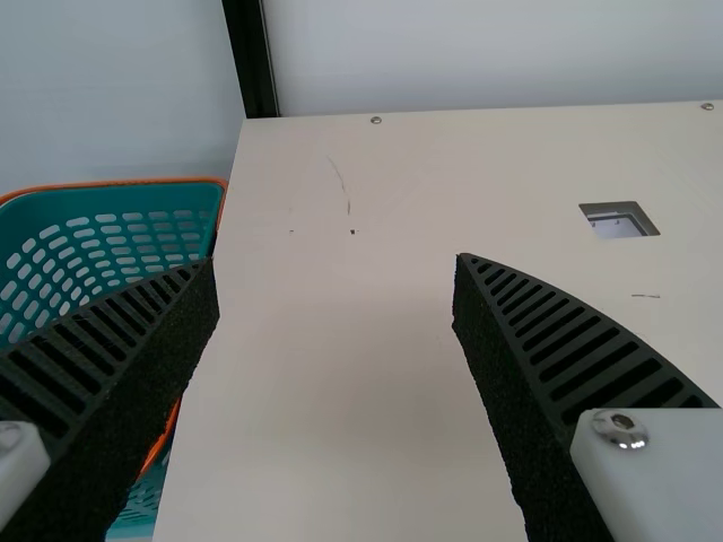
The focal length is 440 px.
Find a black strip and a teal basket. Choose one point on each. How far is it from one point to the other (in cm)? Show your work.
Black strip: at (252, 93), depth ≈ 54.6 cm
Teal basket: at (76, 243), depth ≈ 57.4 cm
Difference in the image plane ≈ 30.3 cm
Depth difference = 57.4 - 54.6 = 2.8 cm
Distance = sqrt(difference in the image plane^2 + depth difference^2) = sqrt(30.3^2 + 2.8^2) = 30.4 cm
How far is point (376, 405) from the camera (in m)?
0.308
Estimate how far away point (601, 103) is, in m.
0.630
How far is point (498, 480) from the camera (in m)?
0.275
